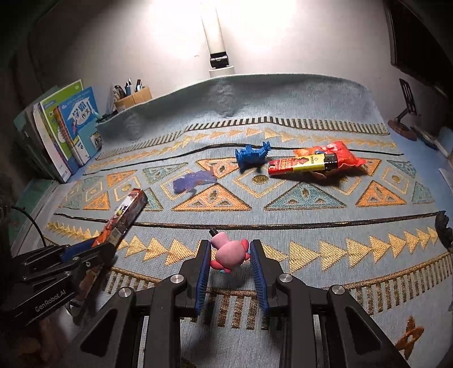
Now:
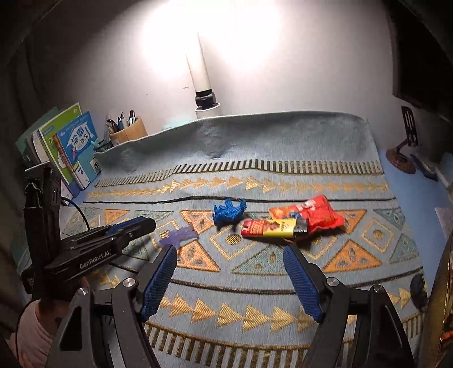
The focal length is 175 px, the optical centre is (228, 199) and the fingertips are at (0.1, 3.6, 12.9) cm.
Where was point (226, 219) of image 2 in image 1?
[250, 159]
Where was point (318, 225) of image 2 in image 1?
[344, 162]
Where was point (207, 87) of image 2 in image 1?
[221, 49]
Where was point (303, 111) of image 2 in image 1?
[312, 74]
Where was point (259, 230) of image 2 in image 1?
[288, 166]
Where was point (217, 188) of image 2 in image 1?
[236, 137]
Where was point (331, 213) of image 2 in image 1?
[352, 155]
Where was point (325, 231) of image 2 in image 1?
[350, 171]
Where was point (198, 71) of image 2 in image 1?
[213, 33]
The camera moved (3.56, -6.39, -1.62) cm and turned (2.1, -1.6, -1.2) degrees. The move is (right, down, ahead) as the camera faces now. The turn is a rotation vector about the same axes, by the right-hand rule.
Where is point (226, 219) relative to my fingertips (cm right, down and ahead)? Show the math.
Match in image 1: (250, 159)
Lens distortion: small
With the camera's turn undone = (250, 159) rotated by (-2.1, 1.6, 1.2) degrees = (256, 166)
Shift in y = 166 - 219 = -53 px
Pixels from centre = 166 - 199 = -33 px
Depth = (focal length · move down - pixels from centre · move ahead) / shift = (175 · (-6.39) - (-33) · (-1.62)) / (-53) = (-1118.25 - 53.46) / (-53) = -1171.71 / (-53) = 22.1 cm
Right of the camera = (x - centre x) · depth / focal length = (226 - 228) · 22.1 / 175 = -0.3 cm
Down from the camera = (y - centre y) · depth / focal length = (219 - 199) · 22.1 / 175 = 2.5 cm
Offset = (right, down, depth) - fingertips = (-0.3, 2.5, 22.1) - (0.1, 3.6, 12.9) = (-0.4, -1.1, 9.2) cm
Between the fingers? no
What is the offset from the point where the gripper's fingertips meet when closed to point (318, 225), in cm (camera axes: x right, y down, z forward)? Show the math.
Match in image 1: (344, 162)
Lens distortion: too large to triangulate
Estimated depth ≈ 18.4 cm
Right of the camera ≈ 10.5 cm
Down from the camera ≈ 3.1 cm
Offset = (right, down, depth) - fingertips = (10.5, 3.1, 18.4) - (0.1, 3.6, 12.9) = (10.4, -0.5, 5.5) cm
Between the fingers? no
